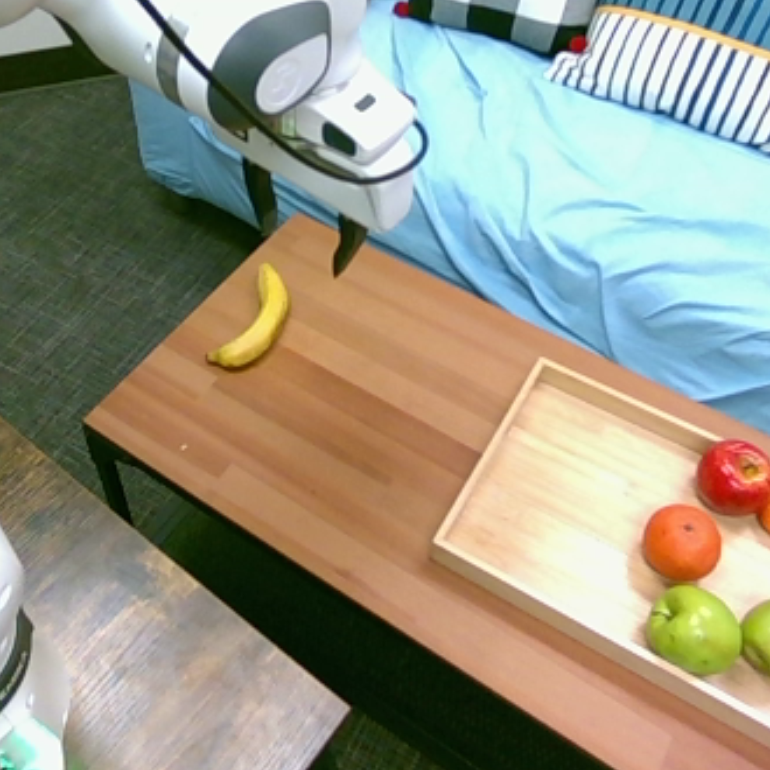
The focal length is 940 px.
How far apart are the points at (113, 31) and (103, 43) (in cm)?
1.4
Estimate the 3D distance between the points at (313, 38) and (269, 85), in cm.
4.5
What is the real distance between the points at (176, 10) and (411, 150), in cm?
23.0
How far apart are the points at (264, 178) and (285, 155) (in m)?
0.06
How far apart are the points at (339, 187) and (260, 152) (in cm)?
8.9
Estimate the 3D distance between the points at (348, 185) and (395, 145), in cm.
5.5
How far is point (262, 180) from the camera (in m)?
0.86
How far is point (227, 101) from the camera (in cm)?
61.8
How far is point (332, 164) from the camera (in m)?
0.77
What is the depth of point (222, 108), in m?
0.62
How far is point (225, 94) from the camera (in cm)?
61.4
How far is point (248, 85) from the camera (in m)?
0.61
